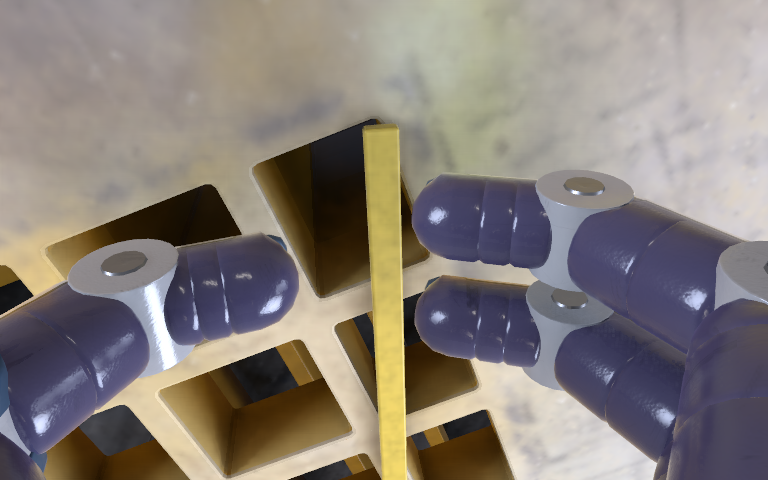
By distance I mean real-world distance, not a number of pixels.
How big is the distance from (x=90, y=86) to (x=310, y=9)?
1.90 inches

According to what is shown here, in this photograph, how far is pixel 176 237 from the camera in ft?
0.699

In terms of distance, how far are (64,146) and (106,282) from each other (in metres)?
0.046

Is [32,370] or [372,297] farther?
[372,297]

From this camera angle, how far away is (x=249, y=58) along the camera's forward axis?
121 mm

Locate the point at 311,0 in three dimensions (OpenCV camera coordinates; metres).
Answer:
(-0.015, -0.049, 0.117)

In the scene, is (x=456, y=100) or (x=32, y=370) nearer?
(x=32, y=370)

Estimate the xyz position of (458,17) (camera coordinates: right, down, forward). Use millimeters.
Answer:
(16, -47, 122)

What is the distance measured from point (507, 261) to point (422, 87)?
1.90 inches

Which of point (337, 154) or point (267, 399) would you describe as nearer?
point (267, 399)

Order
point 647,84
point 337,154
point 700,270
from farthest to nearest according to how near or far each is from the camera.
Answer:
1. point 337,154
2. point 647,84
3. point 700,270

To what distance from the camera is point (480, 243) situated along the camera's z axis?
0.100 metres

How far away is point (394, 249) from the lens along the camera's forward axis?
5.64 inches

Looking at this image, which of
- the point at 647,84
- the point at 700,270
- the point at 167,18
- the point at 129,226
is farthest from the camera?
the point at 129,226

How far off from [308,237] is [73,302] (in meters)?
0.085

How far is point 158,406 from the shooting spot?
16.3 cm

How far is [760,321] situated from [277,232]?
0.339 feet

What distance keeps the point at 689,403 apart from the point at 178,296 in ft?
0.255

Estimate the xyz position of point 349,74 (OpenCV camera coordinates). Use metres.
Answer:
(-0.007, -0.036, 0.125)

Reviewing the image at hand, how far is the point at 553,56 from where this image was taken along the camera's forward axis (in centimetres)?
12.9

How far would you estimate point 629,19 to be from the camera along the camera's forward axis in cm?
12.7

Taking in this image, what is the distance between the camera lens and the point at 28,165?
0.411ft

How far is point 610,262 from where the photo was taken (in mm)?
87
